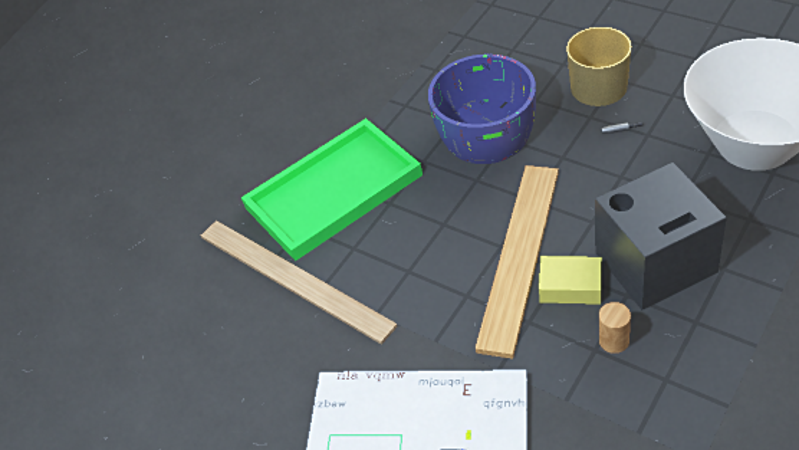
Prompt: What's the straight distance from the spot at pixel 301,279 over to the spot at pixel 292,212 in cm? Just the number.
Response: 8.0

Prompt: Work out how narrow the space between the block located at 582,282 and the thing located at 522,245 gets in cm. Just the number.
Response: 0.6

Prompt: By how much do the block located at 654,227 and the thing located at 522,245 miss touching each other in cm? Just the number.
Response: 4.8

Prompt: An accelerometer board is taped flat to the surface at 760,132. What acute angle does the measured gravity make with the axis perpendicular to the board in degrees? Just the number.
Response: 0

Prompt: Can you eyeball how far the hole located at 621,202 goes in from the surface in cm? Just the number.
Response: 1.8

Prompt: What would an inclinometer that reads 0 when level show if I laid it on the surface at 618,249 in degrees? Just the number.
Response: 90

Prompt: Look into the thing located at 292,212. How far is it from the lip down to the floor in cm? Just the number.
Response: 0.9

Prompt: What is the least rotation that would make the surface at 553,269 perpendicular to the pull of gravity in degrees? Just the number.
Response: 0

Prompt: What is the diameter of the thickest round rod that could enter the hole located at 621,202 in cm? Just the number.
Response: 2.0

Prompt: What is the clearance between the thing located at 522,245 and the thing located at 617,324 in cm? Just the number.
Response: 6.4

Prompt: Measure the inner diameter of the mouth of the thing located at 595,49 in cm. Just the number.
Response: 5.8

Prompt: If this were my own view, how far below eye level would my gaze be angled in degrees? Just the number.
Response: 49

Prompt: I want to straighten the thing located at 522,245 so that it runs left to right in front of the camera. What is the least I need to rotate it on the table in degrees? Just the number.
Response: 74

